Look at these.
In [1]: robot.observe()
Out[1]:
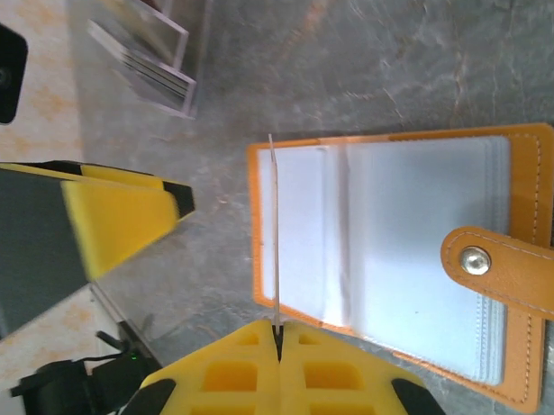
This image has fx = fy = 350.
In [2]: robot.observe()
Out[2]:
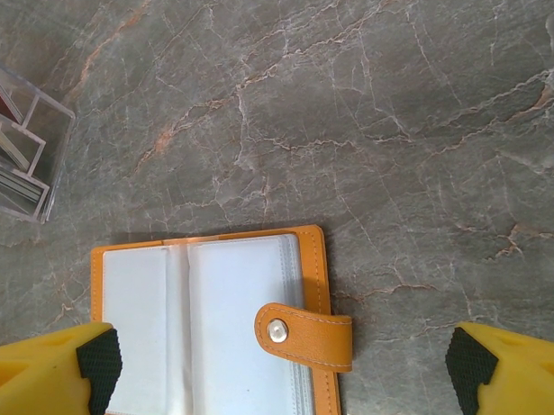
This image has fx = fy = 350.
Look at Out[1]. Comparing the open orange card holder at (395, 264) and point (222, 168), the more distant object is point (222, 168).
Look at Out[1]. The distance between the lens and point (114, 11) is 24.0 cm.
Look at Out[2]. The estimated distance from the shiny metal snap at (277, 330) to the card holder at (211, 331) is 5.0 cm.
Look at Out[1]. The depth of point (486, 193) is 12.1 cm.
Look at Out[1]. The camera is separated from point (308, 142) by 18.6 cm.
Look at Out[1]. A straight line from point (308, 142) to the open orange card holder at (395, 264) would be 7.7 cm long.
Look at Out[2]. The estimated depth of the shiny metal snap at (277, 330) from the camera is 14.5 cm.
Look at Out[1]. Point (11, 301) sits 11.6 cm from the camera.
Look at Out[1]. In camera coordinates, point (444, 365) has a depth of 14.3 cm.
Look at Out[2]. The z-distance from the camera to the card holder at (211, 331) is 17.9 cm.
